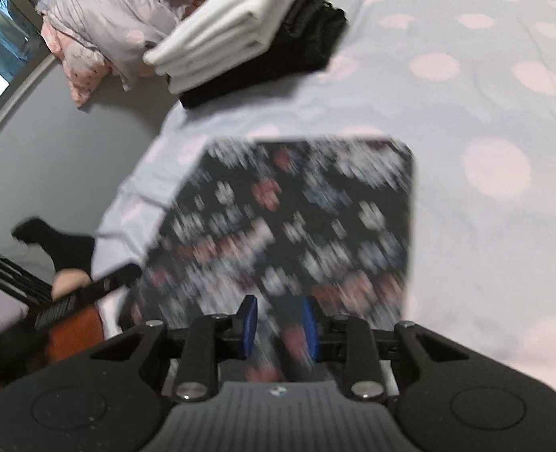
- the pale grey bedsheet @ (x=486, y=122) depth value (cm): 24.4
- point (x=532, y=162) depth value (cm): 20.0
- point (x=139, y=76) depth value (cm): 106.0
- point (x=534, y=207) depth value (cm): 18.4
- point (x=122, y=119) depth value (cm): 119.9
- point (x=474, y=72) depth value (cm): 28.0
